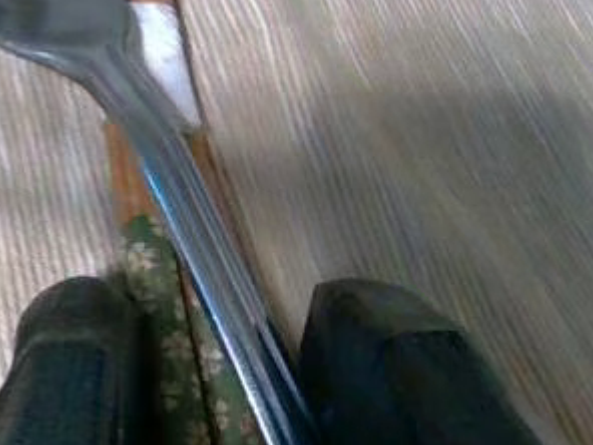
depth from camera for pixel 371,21 129 millimetres
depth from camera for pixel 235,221 106 millimetres
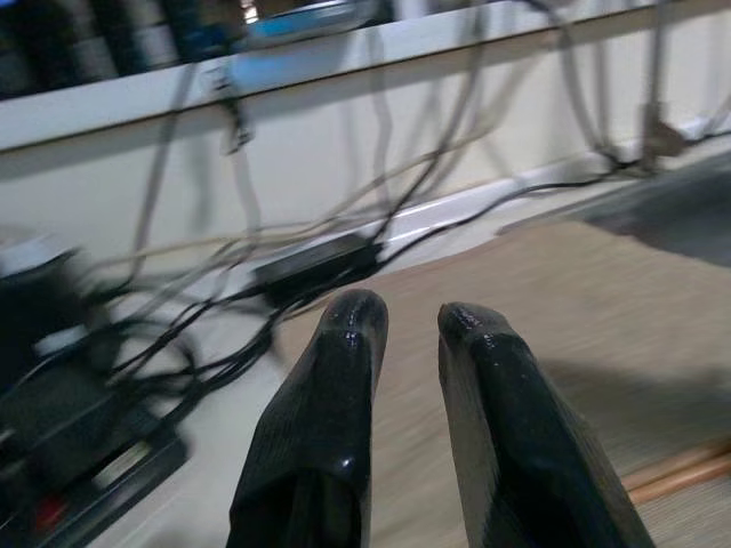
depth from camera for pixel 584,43 555 millimetres
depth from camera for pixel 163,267 467 millimetres
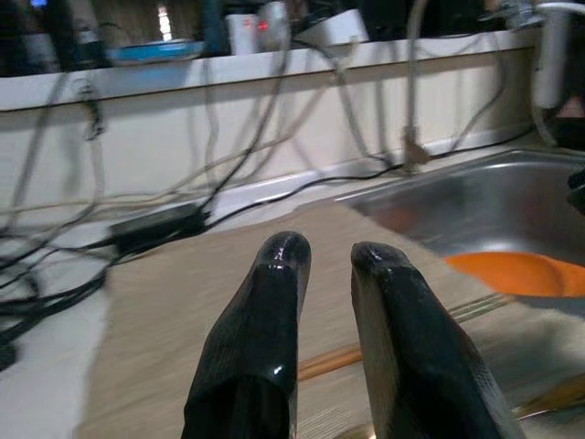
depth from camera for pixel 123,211 531 millimetres
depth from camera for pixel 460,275 345 millimetres
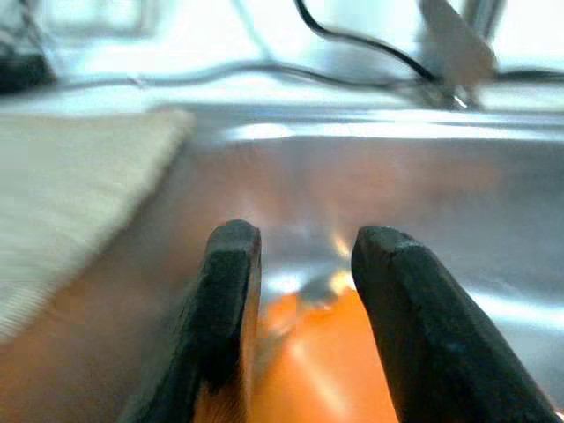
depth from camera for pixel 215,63 311 millimetres
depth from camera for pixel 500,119 227 millimetres
